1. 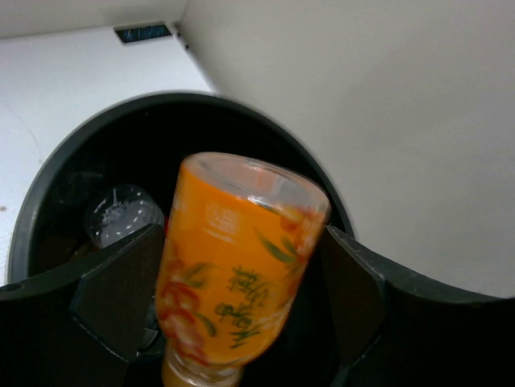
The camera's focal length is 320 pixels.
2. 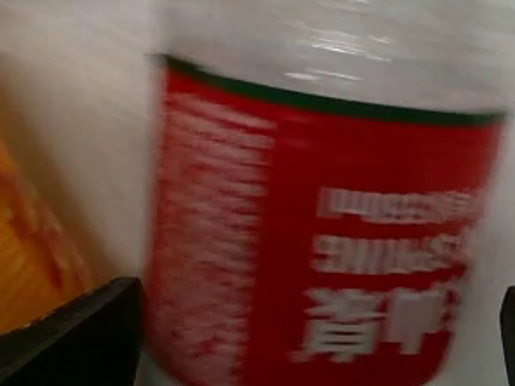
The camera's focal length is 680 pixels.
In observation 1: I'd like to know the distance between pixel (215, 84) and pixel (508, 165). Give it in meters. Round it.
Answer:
Around 0.56 metres, point to point.
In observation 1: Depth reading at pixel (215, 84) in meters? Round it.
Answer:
Somewhere near 0.71 metres.
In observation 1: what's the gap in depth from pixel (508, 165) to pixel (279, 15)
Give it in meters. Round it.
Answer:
About 0.12 metres further away.
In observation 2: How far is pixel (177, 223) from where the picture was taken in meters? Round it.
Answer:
0.12 metres from the camera.
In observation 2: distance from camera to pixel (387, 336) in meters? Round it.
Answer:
Close to 0.12 metres.
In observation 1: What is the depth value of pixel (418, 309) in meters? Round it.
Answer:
It's about 0.06 metres away.
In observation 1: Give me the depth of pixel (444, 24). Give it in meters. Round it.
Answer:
0.40 metres from the camera.
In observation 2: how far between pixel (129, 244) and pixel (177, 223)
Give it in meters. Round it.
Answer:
Approximately 0.06 metres.
